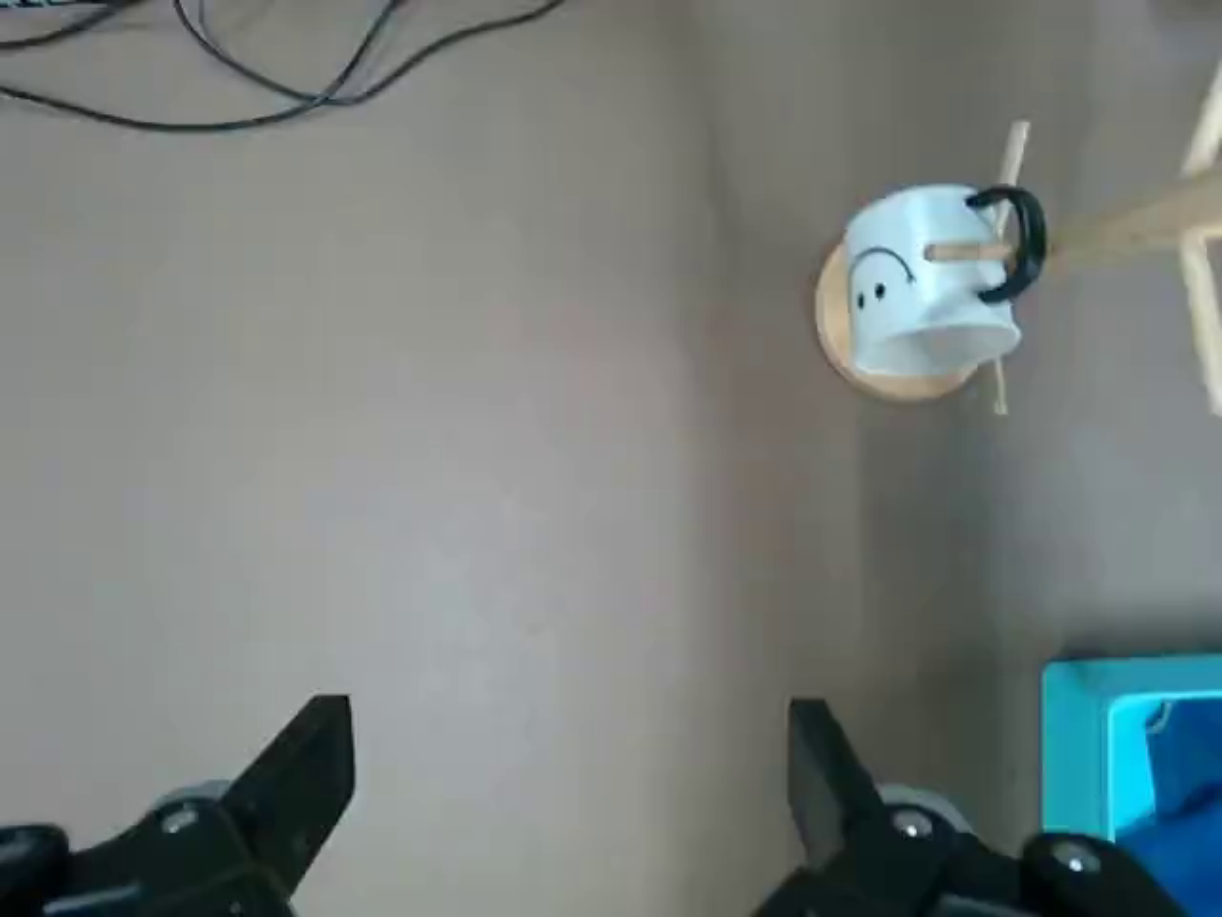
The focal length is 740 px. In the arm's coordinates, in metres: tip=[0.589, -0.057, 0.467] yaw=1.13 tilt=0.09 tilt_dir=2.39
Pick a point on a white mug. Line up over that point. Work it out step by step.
White mug: at (927, 316)
Going straight down, the gripper lands at: (599, 505)
Offset right in the picture ≈ 0.182 m
Offset up in the picture ≈ 0.122 m
Picture right, in the arm's axes = (cos(yaw), sin(yaw)) = (cos(1.13), sin(1.13)) = (0.427, 0.904)
Picture up, in the arm's axes = (-sin(yaw), cos(yaw)) = (-0.904, 0.427)
Move = offset right × picture right + offset up × picture up = 0.182 × (0.427, 0.904) + 0.122 × (-0.904, 0.427) = (-0.033, 0.217) m
Target = tip + move = (0.589, -0.057) + (-0.033, 0.217) = (0.556, 0.160) m
Length of the move = √((-0.033)² + 0.217²) = 0.219 m
Lined up already (within 0.02 m)? 0.219 ≥ 0.02, so no
